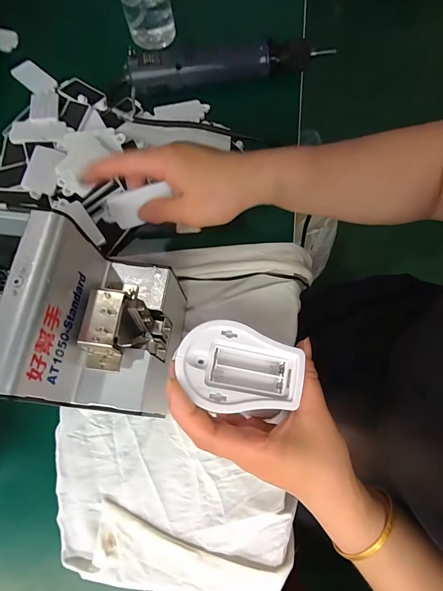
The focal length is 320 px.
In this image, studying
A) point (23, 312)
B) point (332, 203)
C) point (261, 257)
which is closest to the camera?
point (23, 312)

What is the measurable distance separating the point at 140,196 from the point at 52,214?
10.4 centimetres

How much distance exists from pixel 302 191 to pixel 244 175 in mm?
61

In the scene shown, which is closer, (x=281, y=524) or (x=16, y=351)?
(x=16, y=351)

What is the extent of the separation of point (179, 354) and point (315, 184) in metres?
0.209

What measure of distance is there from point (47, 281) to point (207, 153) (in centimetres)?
16.3

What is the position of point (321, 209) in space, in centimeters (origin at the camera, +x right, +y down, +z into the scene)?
(10.6, -8.5, 33.8)

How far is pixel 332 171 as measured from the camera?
1.018 feet

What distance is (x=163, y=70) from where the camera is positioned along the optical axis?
1.468 feet

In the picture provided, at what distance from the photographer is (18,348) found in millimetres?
210

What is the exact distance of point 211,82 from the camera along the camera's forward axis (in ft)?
1.487

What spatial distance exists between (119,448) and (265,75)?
474 mm

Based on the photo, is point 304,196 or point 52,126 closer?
point 304,196

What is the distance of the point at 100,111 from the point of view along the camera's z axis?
0.463 meters

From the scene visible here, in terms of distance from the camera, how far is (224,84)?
455mm

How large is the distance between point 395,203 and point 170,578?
41.2 cm

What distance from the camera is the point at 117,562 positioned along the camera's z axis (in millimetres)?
269

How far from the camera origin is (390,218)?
0.345 meters

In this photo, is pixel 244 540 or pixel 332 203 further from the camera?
pixel 332 203

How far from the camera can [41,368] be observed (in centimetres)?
22.3

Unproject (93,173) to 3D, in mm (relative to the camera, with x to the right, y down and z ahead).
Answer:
(-104, -98, 304)

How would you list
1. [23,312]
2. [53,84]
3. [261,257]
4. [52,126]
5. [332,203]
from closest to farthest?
[23,312] → [332,203] → [261,257] → [52,126] → [53,84]

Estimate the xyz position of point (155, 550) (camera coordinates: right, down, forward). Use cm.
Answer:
(-5.8, 22.9, 26.9)
